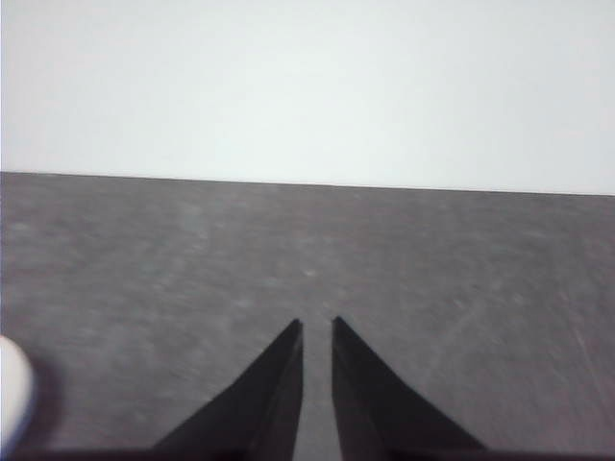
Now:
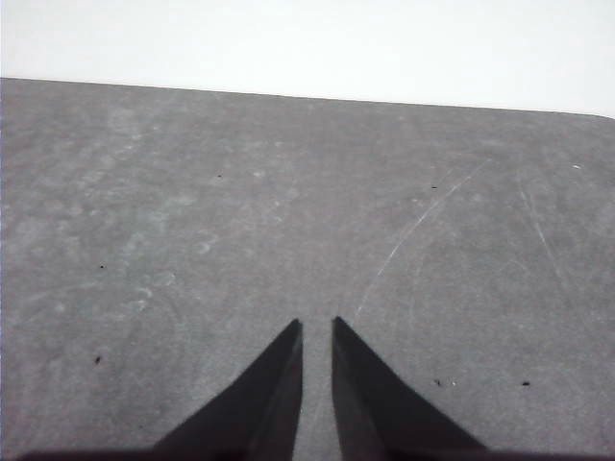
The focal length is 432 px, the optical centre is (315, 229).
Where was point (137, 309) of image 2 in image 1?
hidden
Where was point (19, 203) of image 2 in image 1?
[107, 306]
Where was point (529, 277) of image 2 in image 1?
[568, 391]
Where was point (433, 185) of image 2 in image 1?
[474, 284]
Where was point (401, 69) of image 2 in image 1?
[442, 160]
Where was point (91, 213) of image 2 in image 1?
[166, 316]
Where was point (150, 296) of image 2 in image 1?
hidden
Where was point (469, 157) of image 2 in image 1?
[510, 250]
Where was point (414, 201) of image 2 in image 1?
[455, 302]
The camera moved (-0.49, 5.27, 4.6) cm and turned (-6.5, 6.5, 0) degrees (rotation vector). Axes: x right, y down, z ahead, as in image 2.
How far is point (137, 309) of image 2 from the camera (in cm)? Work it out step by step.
Match in image 1: hidden, so can't triangulate
Depth ≈ 28.6 cm
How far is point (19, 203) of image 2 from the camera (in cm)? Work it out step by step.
Match in image 1: (107, 306)
Lens distortion: small
Without the rotation = (107, 306) rotated by (6.5, -6.5, 0) degrees = (46, 259)
Disparity in y = 259 − 203 = 56 px
Pixels from centre = 259 − 229 = 30 px
Depth = (focal length × move down − pixels from centre × move ahead) / disparity = (432 × 5.27 − 30 × 4.6) / 56 = (2276.64 − 138) / 56 = 2138.64 / 56 = 38.2 cm
